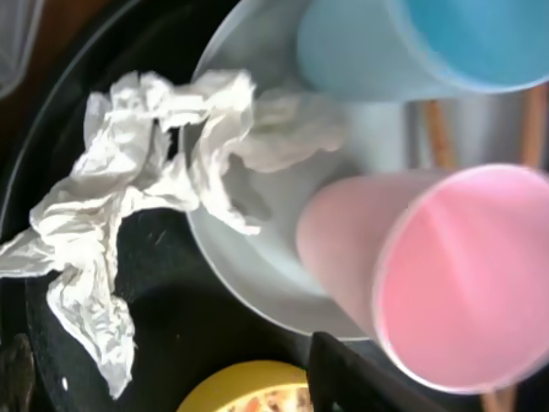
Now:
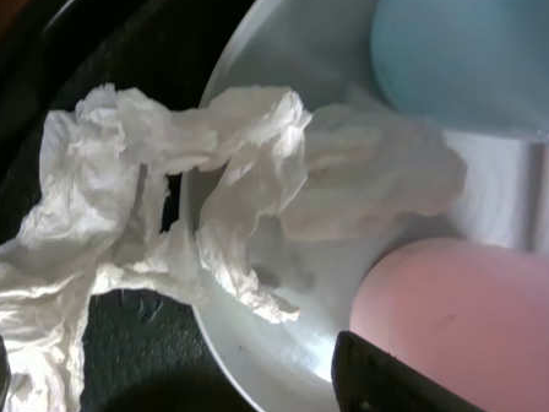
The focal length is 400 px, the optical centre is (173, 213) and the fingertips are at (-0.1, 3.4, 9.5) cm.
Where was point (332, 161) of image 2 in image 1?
[273, 118]
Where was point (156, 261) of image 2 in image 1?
[164, 187]
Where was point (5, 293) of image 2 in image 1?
[67, 205]
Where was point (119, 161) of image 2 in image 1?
[139, 123]
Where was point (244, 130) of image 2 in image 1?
[216, 95]
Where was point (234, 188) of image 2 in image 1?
[212, 133]
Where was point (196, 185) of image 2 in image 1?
[188, 136]
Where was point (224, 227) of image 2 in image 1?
[207, 162]
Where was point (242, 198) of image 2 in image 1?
[216, 139]
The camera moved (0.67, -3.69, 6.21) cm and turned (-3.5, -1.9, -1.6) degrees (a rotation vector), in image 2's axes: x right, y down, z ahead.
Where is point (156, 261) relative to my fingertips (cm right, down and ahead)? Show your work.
Match in image 1: (164, 187)
Lens distortion: small
With the camera's turn undone = (164, 187) rotated by (3.5, 1.9, 1.6) degrees = (178, 162)
Disparity in y = 162 - 261 = -99 px
Pixels from centre = 162 - 213 = -51 px
Depth = (focal length * move down - pixels from centre * move ahead) / disparity = (400 * (-3.69) - (-51) * 6.21) / (-99) = (-1476 - (-316.71)) / (-99) = -1159.29 / (-99) = 11.7 cm
Right of the camera = (x - centre x) * depth / focal length = (156 - 173) * 11.7 / 400 = -0.5 cm
Down from the camera = (y - centre y) * depth / focal length = (261 - 213) * 11.7 / 400 = 1.4 cm
From the fingertips = (right, down, depth) - fingertips = (-0.5, 1.4, 11.7) - (-0.1, 3.4, 9.5) = (-0.4, -2.0, 2.2) cm
Between the fingers? no
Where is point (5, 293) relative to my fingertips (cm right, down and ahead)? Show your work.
Match in image 1: (67, 205)
Lens distortion: small
With the camera's turn undone = (67, 205) rotated by (3.5, 1.9, 1.6) degrees = (81, 178)
Disparity in y = 178 - 293 = -115 px
Pixels from centre = 178 - 213 = -35 px
Depth = (focal length * move down - pixels from centre * move ahead) / disparity = (400 * (-3.69) - (-35) * 6.21) / (-115) = (-1476 - (-217.35)) / (-115) = -1258.65 / (-115) = 10.9 cm
Right of the camera = (x - centre x) * depth / focal length = (5 - 173) * 10.9 / 400 = -4.6 cm
Down from the camera = (y - centre y) * depth / focal length = (293 - 213) * 10.9 / 400 = 2.2 cm
From the fingertips = (right, down, depth) - fingertips = (-4.6, 2.2, 10.9) - (-0.1, 3.4, 9.5) = (-4.5, -1.2, 1.4) cm
Between the fingers? no
